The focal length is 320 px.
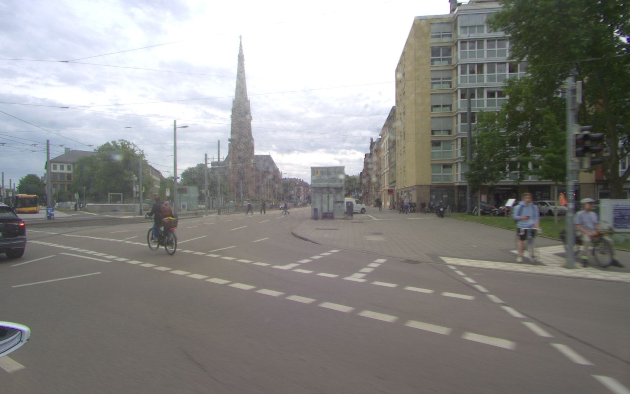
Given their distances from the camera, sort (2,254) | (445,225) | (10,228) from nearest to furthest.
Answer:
(10,228)
(2,254)
(445,225)

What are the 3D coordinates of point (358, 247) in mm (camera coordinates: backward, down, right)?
(-11591, 1539, 1539)

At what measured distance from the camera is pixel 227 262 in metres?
8.41

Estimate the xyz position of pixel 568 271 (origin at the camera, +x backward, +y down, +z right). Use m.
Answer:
(-7.75, 1.58, 6.09)

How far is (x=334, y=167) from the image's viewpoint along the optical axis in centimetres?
2707

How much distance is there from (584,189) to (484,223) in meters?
28.4

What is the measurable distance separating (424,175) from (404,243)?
28.4 metres

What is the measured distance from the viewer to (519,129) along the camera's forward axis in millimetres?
30870

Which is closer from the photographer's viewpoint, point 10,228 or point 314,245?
point 10,228

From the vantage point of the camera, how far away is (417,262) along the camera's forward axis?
901cm

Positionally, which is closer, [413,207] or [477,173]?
[477,173]

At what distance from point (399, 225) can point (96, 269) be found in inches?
655

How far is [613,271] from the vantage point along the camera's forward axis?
756 cm

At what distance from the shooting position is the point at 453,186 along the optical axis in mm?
38557

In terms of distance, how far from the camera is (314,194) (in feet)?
89.3

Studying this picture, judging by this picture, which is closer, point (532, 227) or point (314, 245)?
point (532, 227)

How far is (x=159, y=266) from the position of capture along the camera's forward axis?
780 centimetres

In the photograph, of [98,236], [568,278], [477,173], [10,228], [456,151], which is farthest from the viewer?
[456,151]

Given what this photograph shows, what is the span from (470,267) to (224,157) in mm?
33632

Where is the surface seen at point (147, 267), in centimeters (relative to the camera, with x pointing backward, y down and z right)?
(-771, 148, -402)

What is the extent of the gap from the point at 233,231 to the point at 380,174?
6648cm

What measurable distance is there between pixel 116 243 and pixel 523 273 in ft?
43.0

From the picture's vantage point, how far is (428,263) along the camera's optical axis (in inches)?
351
